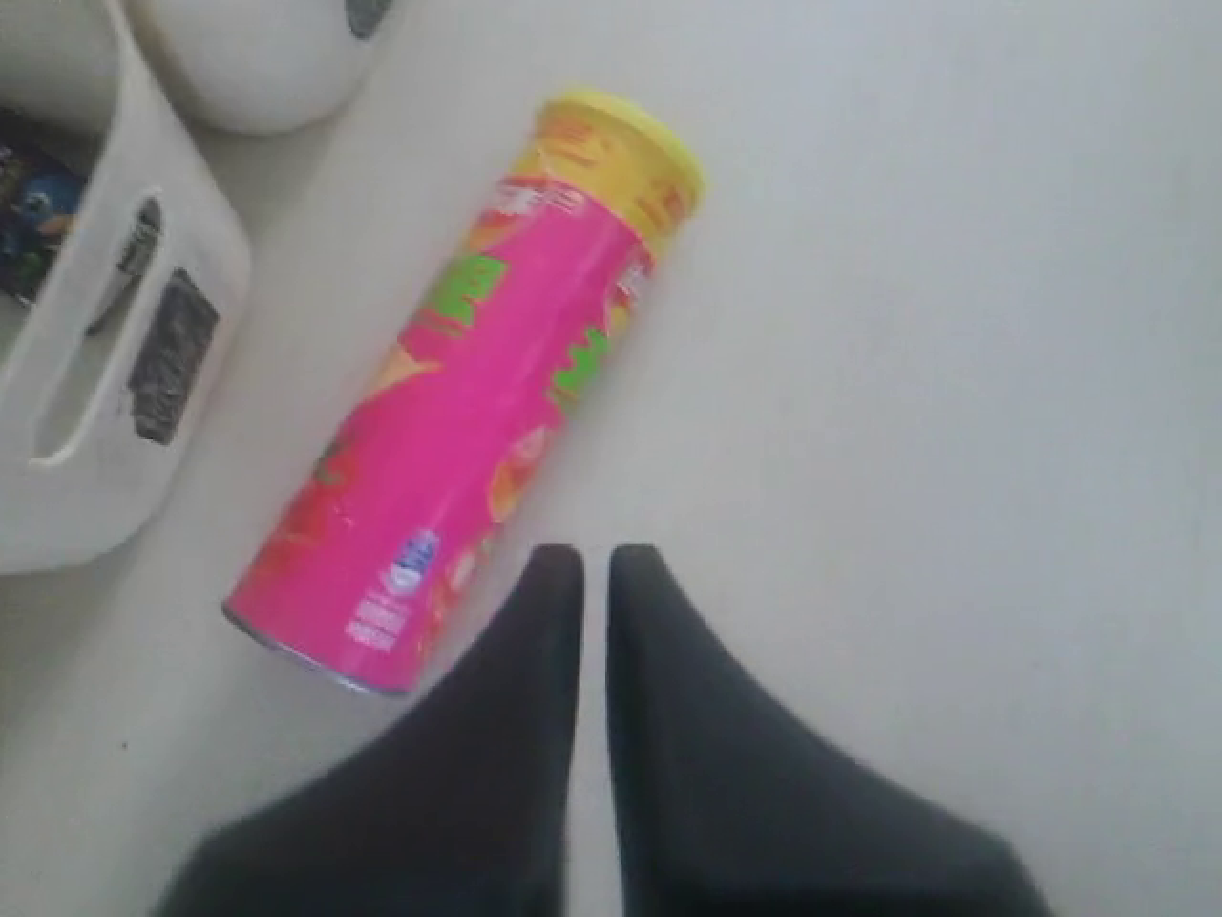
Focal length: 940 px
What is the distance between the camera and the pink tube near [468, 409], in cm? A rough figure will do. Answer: Depth: 28 cm.
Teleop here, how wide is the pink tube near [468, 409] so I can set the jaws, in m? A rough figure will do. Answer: 0.06 m or so.
